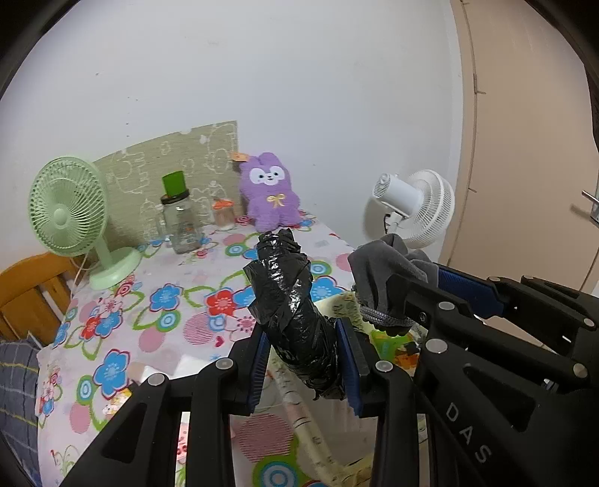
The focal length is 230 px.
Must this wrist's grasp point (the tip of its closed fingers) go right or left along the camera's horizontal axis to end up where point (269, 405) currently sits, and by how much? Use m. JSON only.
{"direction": "left", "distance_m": 0.036}

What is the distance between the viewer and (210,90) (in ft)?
1.447

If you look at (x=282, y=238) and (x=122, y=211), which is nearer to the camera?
(x=282, y=238)

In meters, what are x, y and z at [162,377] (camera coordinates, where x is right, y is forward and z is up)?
(-0.050, 0.064, -0.041)

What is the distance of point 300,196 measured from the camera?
71.8cm

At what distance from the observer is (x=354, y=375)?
0.074 metres

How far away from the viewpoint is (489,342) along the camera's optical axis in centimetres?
5.0

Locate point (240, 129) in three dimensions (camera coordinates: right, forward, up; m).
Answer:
(-0.166, 0.537, 0.360)

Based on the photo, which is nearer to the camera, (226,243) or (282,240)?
(282,240)

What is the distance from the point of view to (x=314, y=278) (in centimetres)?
40.4

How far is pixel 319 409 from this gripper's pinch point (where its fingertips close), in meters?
0.143

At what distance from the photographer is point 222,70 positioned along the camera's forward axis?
422 mm

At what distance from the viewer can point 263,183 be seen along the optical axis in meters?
0.540

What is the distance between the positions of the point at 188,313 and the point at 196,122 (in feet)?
1.560

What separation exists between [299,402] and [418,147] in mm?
1017

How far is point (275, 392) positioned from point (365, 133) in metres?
0.786

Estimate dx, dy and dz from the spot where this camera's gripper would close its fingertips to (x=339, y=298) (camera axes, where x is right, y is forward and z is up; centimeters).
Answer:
(3.7, 9.2, -0.1)

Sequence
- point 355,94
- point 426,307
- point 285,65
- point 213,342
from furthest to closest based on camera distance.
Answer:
point 355,94 > point 285,65 > point 213,342 > point 426,307

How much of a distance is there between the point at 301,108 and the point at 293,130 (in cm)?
7.6

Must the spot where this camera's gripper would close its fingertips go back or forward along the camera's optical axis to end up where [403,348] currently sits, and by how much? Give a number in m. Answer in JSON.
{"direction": "forward", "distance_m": 0.099}

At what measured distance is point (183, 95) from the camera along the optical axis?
16.42 inches

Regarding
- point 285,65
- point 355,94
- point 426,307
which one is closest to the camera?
point 426,307

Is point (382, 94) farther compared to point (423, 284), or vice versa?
point (382, 94)

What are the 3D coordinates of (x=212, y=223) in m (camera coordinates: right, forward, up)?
(-0.259, 0.628, 0.112)

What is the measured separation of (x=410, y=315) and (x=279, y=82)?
671 mm

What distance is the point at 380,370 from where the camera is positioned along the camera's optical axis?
0.071 m

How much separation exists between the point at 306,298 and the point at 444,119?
3.836ft
